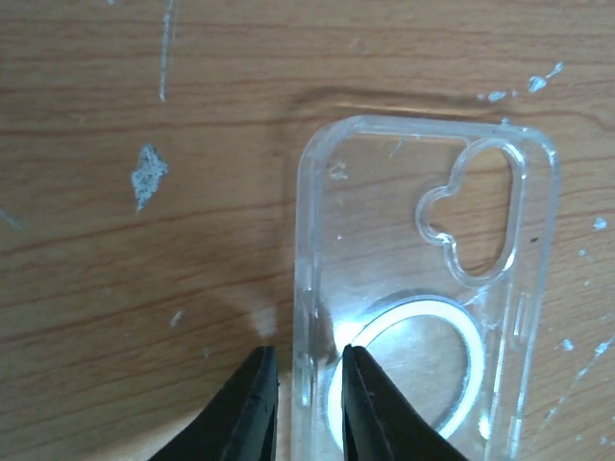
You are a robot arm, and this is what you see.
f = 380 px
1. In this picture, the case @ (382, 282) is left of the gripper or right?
right
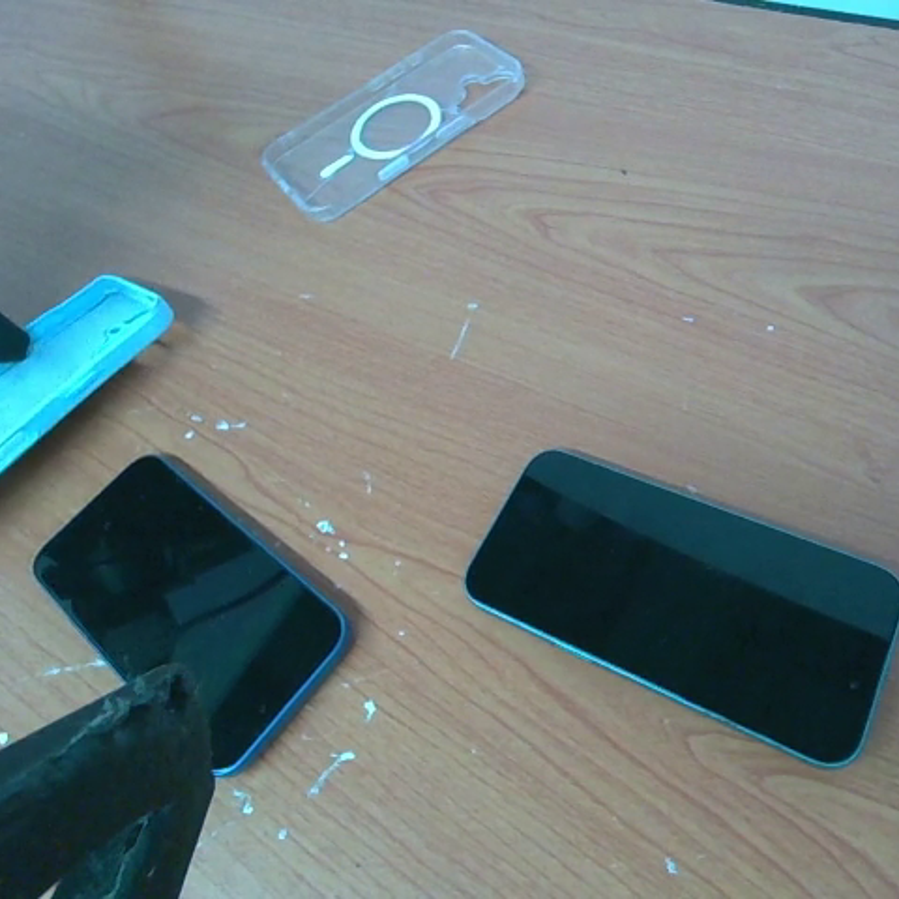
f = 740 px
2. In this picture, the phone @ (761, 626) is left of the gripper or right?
right
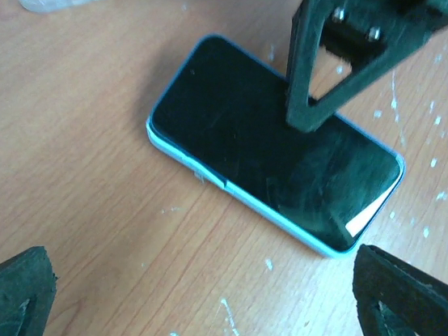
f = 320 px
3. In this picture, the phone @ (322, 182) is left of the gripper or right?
right
